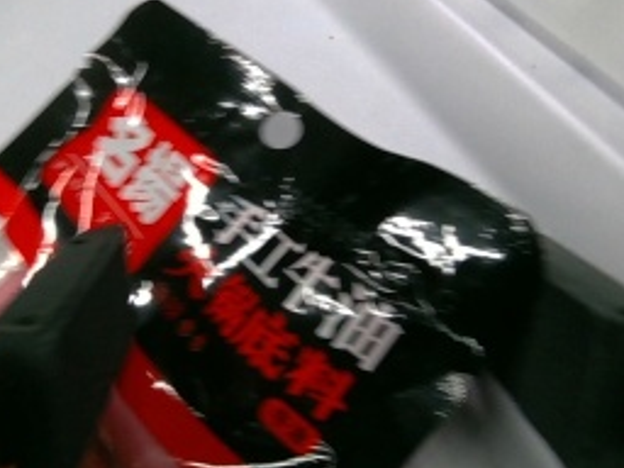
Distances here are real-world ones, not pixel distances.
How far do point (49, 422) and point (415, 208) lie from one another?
0.203 feet

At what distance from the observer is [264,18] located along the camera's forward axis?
0.521ft

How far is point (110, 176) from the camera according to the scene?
105mm

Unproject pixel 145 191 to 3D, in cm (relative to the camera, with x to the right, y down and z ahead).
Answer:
(-3.2, -0.8, 10.0)

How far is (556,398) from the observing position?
0.077m

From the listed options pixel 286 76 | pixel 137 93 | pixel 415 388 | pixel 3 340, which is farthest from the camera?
pixel 286 76

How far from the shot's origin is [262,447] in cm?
8.2

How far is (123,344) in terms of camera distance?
86mm

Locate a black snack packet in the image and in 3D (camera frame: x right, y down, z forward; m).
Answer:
(310, 293), at (0.000, 0.010, 0.087)

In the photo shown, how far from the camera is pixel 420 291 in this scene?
8.4 centimetres

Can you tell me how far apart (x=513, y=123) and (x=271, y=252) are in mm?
72

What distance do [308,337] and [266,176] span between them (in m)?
0.030

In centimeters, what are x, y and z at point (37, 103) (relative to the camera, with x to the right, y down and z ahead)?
(-8.7, -4.1, 15.8)

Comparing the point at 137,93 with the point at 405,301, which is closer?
the point at 405,301

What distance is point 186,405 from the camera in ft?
0.284

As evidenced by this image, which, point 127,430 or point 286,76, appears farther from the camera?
point 286,76

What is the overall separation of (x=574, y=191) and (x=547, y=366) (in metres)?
0.054

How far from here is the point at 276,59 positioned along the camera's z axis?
0.492ft
